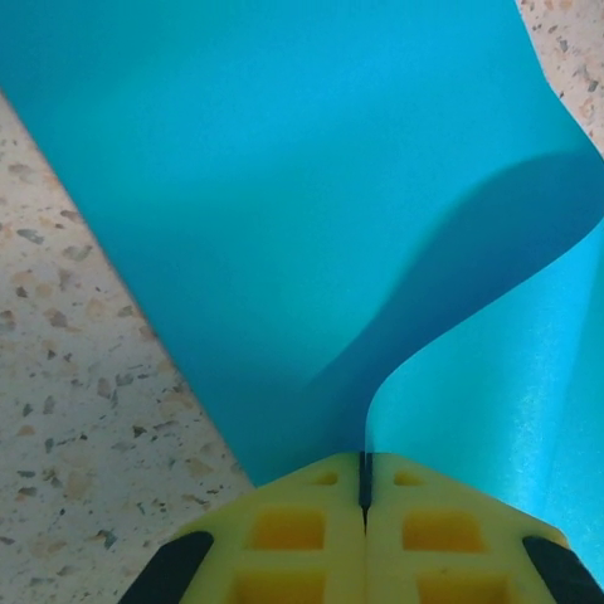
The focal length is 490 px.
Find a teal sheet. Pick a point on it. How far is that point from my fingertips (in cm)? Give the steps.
Where the fingertips would meet: pixel (366, 481), depth: about 9.3 cm
Teal sheet: pixel (347, 200), depth: about 9.7 cm
Ahead = object depth - fingertip depth = 9.7 - 9.3 = 0.4 cm
Right of the fingertips: about -0.4 cm
Down from the fingertips: about -5.4 cm
Total distance = sqrt(ahead^2 + right^2 + down^2) = sqrt(0.4^2 + (-0.4)^2 + (-5.4)^2) = 5.4 cm
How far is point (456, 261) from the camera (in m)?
0.10
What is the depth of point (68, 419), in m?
0.09
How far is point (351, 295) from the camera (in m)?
0.10
